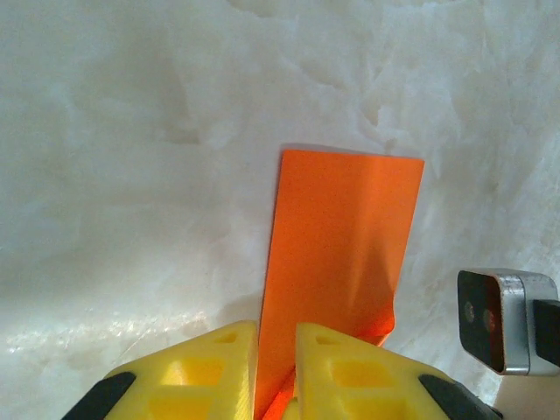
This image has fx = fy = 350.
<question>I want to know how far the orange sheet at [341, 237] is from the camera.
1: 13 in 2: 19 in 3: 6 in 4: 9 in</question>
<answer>3</answer>
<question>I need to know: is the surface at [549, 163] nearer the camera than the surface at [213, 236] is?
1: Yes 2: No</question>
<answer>2</answer>
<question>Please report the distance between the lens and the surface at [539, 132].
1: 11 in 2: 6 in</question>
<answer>1</answer>
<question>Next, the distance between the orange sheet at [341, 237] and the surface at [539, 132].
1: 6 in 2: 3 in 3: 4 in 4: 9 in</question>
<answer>4</answer>
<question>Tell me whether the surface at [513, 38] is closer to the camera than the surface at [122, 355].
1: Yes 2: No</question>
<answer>2</answer>
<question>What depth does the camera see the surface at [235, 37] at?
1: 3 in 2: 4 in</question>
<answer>2</answer>
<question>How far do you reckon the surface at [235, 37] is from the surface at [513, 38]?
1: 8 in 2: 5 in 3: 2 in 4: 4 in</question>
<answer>1</answer>
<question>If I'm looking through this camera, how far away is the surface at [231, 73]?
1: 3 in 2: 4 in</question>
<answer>2</answer>
